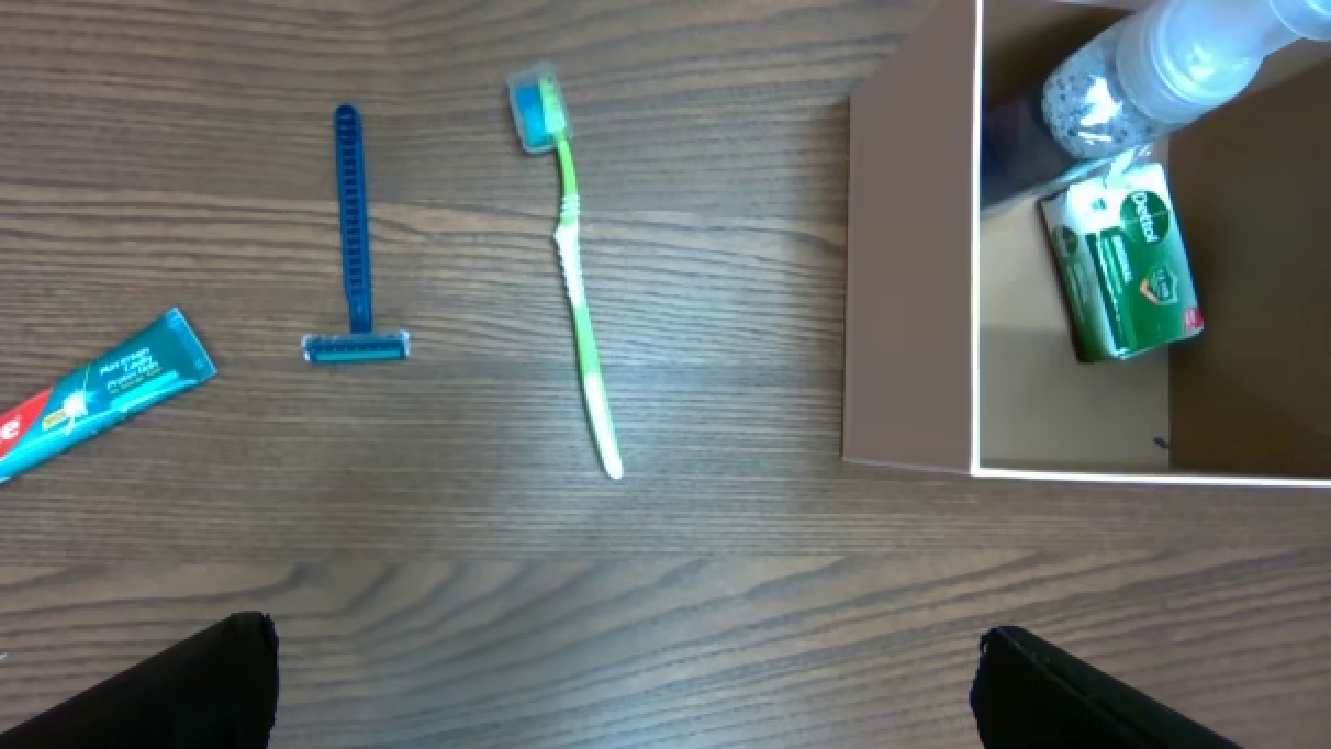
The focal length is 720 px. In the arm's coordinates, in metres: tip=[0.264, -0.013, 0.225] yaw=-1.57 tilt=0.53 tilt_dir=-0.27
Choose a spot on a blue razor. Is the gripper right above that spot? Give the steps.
Blue razor: at (361, 348)
Where the gripper would land: (547, 500)
Error right in the picture ~ -0.081 m
Error up in the picture ~ 0.066 m
Picture right, in the arm's axes = (cos(yaw), sin(yaw)) = (cos(-1.57), sin(-1.57)) = (0.001, -1.000)
Picture up, in the arm's axes = (-sin(yaw), cos(yaw)) = (1.000, 0.001)
Move = error right * picture right + error up * picture up = -0.081 * (0.001, -1.000) + 0.066 * (1.000, 0.001) = (0.066, 0.081) m
New position = tip + move = (0.264, -0.013) + (0.066, 0.081) = (0.330, 0.068) m
Distance to move = sqrt(0.066**2 + 0.081**2) = 0.104 m
Lined up (within 0.02 m)? 0.104 >= 0.02, so no
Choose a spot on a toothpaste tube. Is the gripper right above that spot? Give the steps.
Toothpaste tube: at (157, 363)
Where the gripper would land: (547, 500)
Error right in the picture ~ -0.163 m
Error up in the picture ~ 0.058 m
Picture right, in the arm's axes = (cos(yaw), sin(yaw)) = (cos(-1.57), sin(-1.57)) = (0.001, -1.000)
Picture up, in the arm's axes = (-sin(yaw), cos(yaw)) = (1.000, 0.001)
Move = error right * picture right + error up * picture up = -0.163 * (0.001, -1.000) + 0.058 * (1.000, 0.001) = (0.058, 0.163) m
New position = tip + move = (0.264, -0.013) + (0.058, 0.163) = (0.322, 0.150) m
Distance to move = sqrt(0.058**2 + 0.163**2) = 0.173 m
Lined up (within 0.02 m)? 0.173 >= 0.02, so no
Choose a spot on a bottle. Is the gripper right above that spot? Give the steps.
Bottle: at (1171, 62)
Where the gripper would land: (547, 500)
Error right in the picture ~ 0.201 m
Error up in the picture ~ 0.156 m
Picture right, in the arm's axes = (cos(yaw), sin(yaw)) = (cos(-1.57), sin(-1.57)) = (0.001, -1.000)
Picture up, in the arm's axes = (-sin(yaw), cos(yaw)) = (1.000, 0.001)
Move = error right * picture right + error up * picture up = 0.201 * (0.001, -1.000) + 0.156 * (1.000, 0.001) = (0.156, -0.201) m
New position = tip + move = (0.264, -0.013) + (0.156, -0.201) = (0.420, -0.214) m
Distance to move = sqrt(0.156**2 + (-0.201)**2) = 0.254 m
Lined up (within 0.02 m)? 0.254 >= 0.02, so no
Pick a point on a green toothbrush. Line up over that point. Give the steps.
Green toothbrush: at (537, 106)
Where the gripper would land: (547, 500)
Error right in the picture ~ -0.008 m
Error up in the picture ~ 0.177 m
Picture right, in the arm's axes = (cos(yaw), sin(yaw)) = (cos(-1.57), sin(-1.57)) = (0.001, -1.000)
Picture up, in the arm's axes = (-sin(yaw), cos(yaw)) = (1.000, 0.001)
Move = error right * picture right + error up * picture up = -0.008 * (0.001, -1.000) + 0.177 * (1.000, 0.001) = (0.177, 0.008) m
New position = tip + move = (0.264, -0.013) + (0.177, 0.008) = (0.441, -0.005) m
Distance to move = sqrt(0.177**2 + 0.008**2) = 0.177 m
Already lined up (within 0.02 m)? 0.177 >= 0.02, so no
